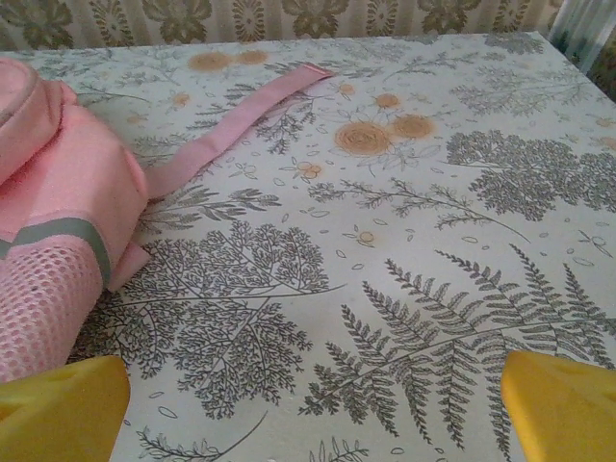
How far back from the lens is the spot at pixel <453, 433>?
150 millimetres.
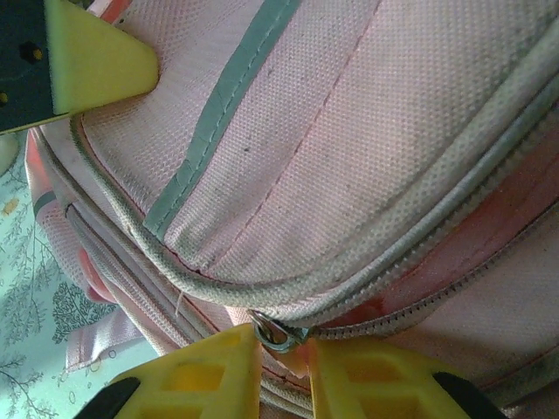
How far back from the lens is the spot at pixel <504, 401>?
77 millimetres.
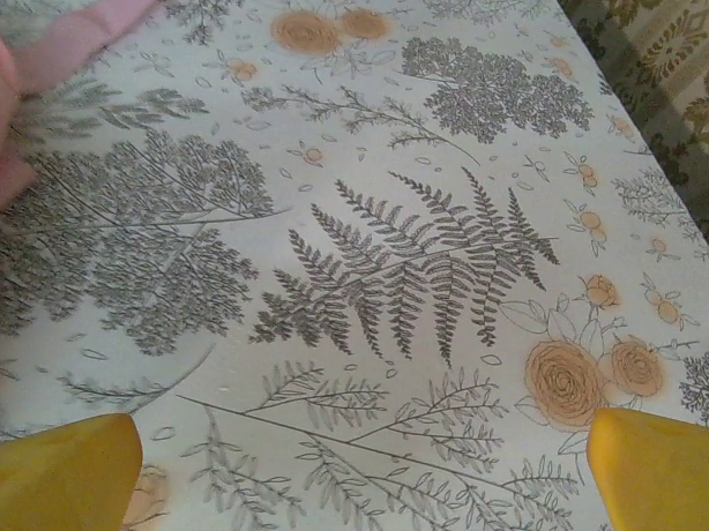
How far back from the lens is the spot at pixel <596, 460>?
92 millimetres.
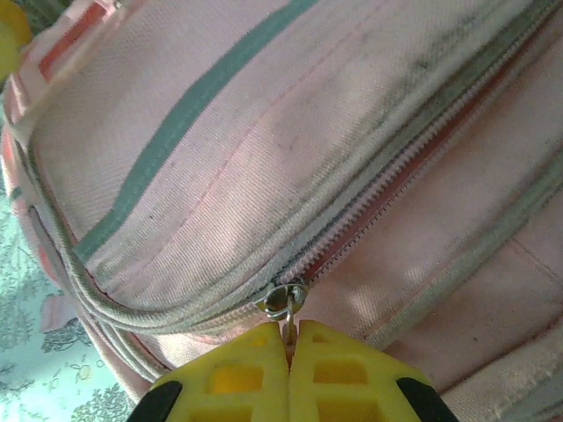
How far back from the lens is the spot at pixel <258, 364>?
71 millimetres.
